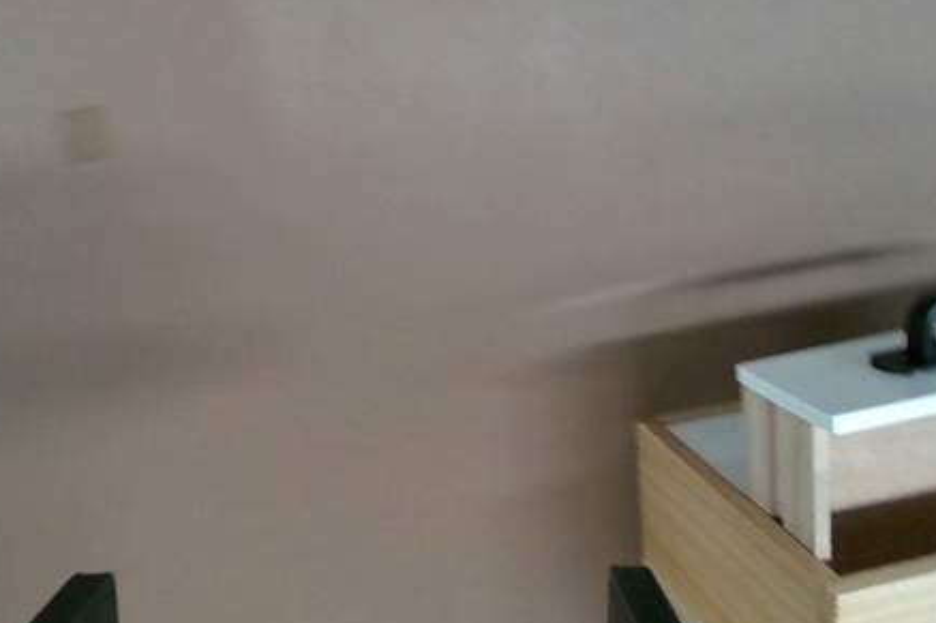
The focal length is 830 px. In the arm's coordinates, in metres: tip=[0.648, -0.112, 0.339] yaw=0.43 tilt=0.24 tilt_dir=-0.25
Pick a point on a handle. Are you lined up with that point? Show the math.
Handle: pixel (924, 352)
Spot straight below the gripper: (295, 246)
Offset right in the image ≈ 0.293 m
Offset up in the image ≈ -0.038 m
Image right, in the arm's axes = (cos(yaw), sin(yaw)) = (cos(0.43), sin(0.43)) = (0.909, 0.417)
Image up, in the arm's axes = (-sin(yaw), cos(yaw)) = (-0.417, 0.909)
Move = offset right * image right + offset up * image up = 0.293 * (0.909, 0.417) + (-0.038) * (-0.417, 0.909) = (0.282, 0.088) m
Goal = tip + move = (0.648, -0.112) + (0.282, 0.088) = (0.930, -0.024) m
Distance to move = sqrt(0.282^2 + 0.088^2) = 0.295 m
Lined up (within 0.02 m)? 0.295 >= 0.02, so no
